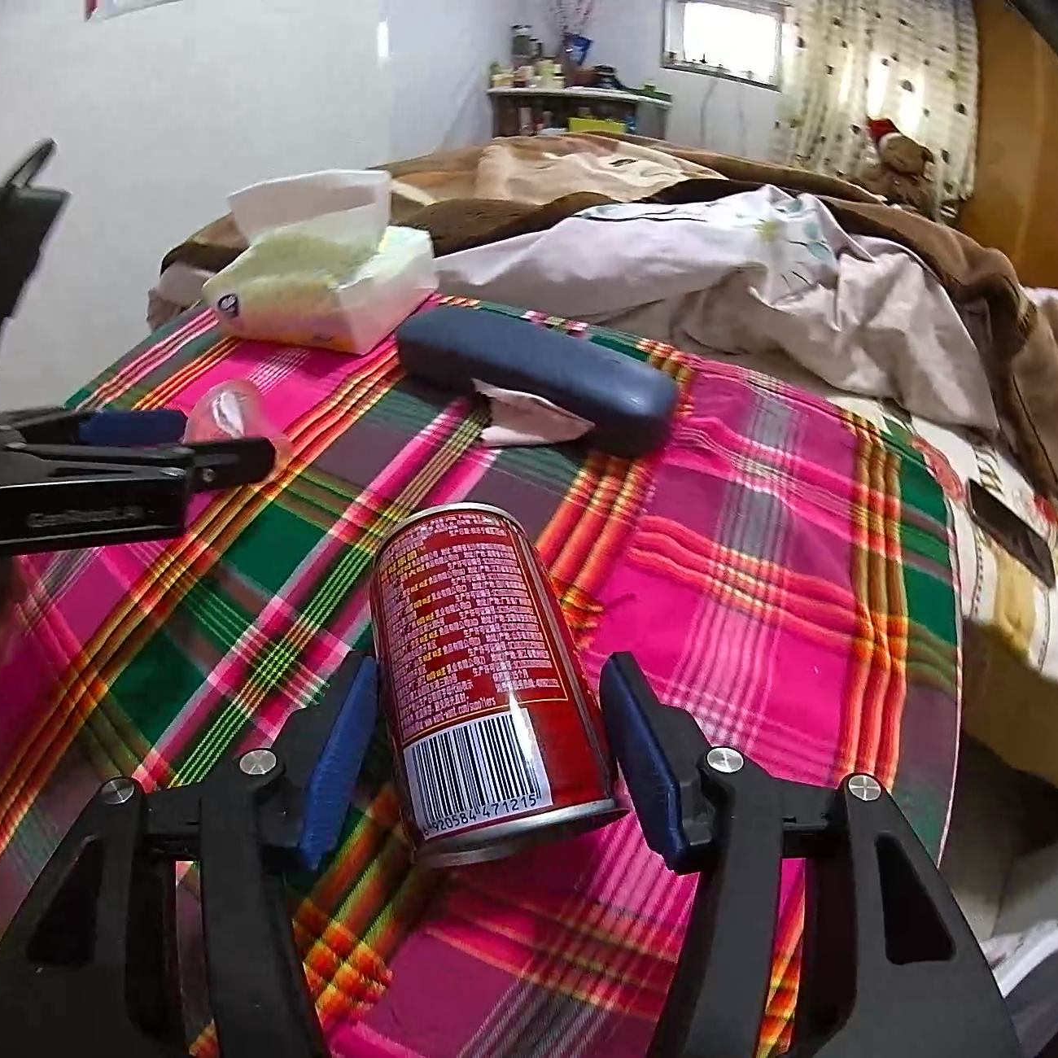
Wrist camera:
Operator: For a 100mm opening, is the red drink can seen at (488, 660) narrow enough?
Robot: yep
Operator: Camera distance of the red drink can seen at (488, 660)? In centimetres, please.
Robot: 10.5cm
